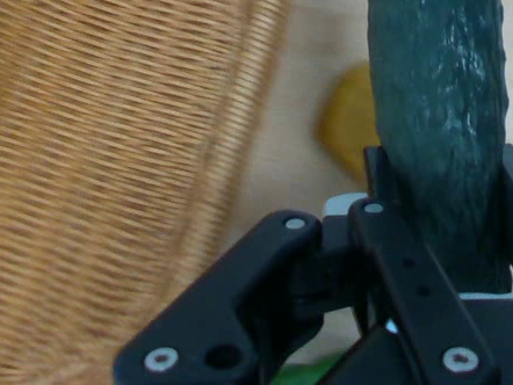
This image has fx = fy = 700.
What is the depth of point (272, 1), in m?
0.283
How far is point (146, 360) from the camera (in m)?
0.101
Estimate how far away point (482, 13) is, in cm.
16.7
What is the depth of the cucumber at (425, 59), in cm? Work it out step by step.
Actual size ≈ 3.3 cm
Edges: (370, 64), (504, 54)
Size in the image = sqrt((504 - 370)^2 + (64 - 54)^2) = 134 px
Depth = focal length * actual size / size in the image = 700 * 3.3 / 134 = 17.2 cm
